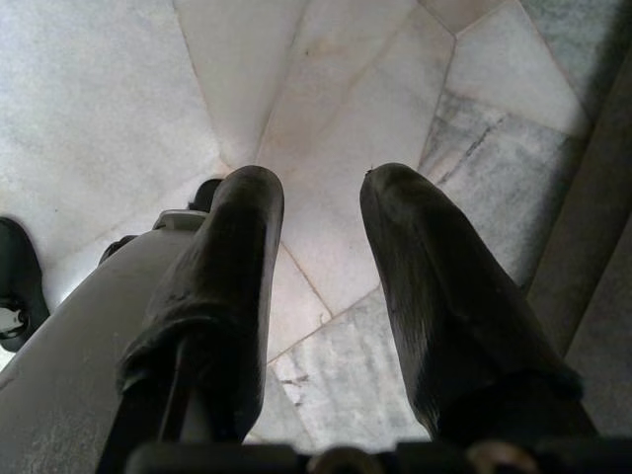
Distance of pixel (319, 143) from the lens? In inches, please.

23.8 in

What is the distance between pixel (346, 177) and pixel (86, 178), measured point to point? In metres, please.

0.384 m

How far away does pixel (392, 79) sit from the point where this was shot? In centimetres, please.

60.4 cm

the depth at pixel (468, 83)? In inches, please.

24.4 in

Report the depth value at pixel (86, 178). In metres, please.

0.574 m

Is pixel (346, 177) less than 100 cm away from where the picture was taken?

yes

